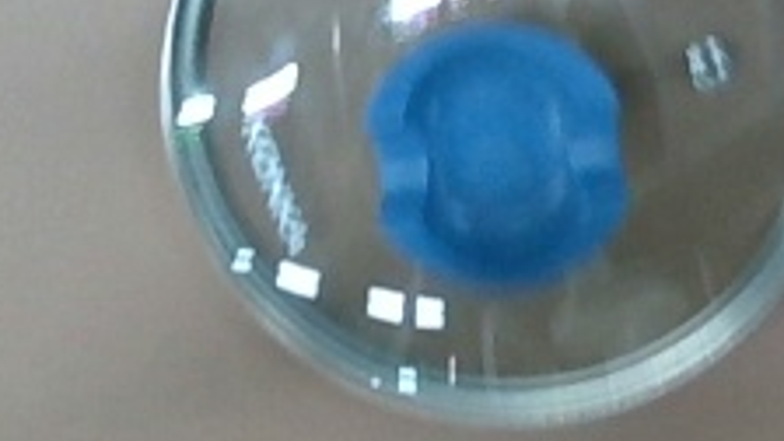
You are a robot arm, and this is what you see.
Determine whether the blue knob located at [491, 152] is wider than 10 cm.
no
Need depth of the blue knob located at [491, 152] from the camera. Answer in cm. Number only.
30.0
